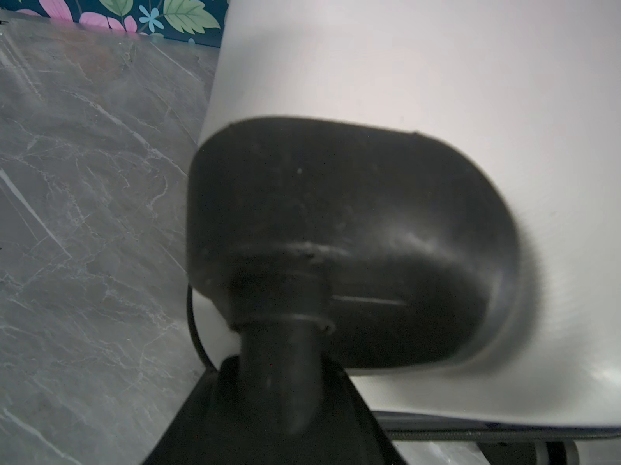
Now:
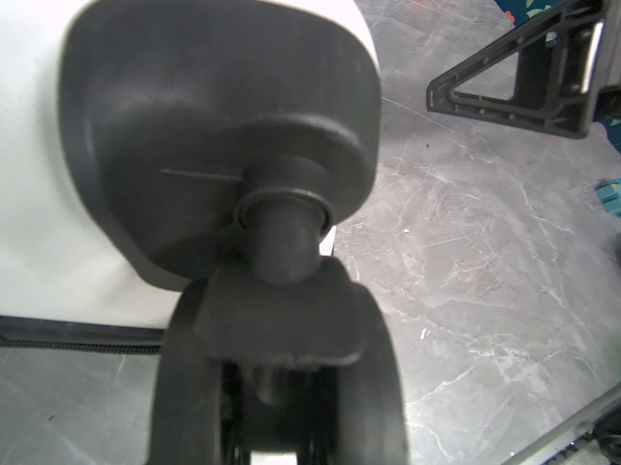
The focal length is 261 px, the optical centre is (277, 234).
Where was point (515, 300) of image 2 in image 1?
out of view
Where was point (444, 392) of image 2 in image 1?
out of view
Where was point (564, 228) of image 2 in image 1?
out of view
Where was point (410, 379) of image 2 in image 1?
out of view
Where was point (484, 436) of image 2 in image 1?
out of view
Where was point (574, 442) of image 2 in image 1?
out of view
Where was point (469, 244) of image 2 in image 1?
out of view
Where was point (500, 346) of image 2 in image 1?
out of view
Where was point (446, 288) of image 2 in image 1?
out of view
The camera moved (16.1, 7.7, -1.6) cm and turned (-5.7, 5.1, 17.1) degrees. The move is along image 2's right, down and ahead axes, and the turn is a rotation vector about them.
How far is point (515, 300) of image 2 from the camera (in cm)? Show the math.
In image 1: out of view, so can't triangulate
Estimated depth ≈ 31.4 cm
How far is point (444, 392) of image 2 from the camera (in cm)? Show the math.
In image 1: out of view, so can't triangulate
Estimated depth ≈ 26.6 cm
